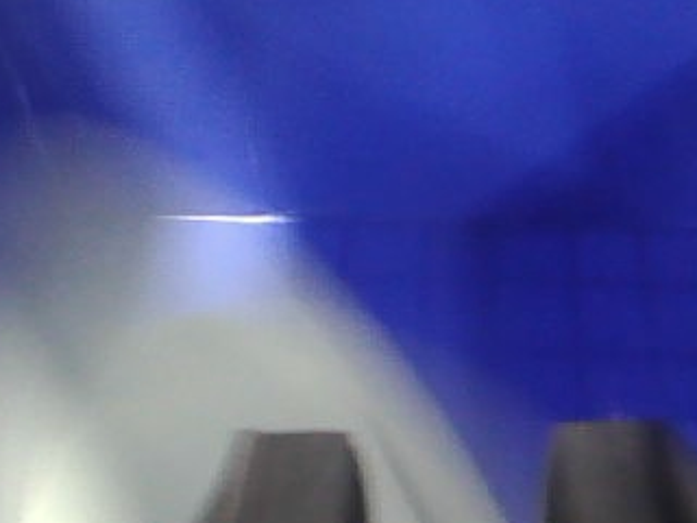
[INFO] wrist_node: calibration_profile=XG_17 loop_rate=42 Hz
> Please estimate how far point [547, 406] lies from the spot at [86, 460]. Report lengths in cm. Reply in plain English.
Point [547, 406] and the spot at [86, 460] are 18.9 cm apart.
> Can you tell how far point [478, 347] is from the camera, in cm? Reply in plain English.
The estimated depth of point [478, 347] from the camera is 41.9 cm.
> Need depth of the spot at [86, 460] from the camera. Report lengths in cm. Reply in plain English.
The camera is separated from the spot at [86, 460] by 27.1 cm.
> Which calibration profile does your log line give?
XG_17
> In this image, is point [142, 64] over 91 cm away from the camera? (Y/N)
N
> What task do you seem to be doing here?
The view is too blurry to tell what the task is.
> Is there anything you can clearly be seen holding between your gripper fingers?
Nothing clearly visible
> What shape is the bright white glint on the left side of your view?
It is a thin, straight horizontal line.
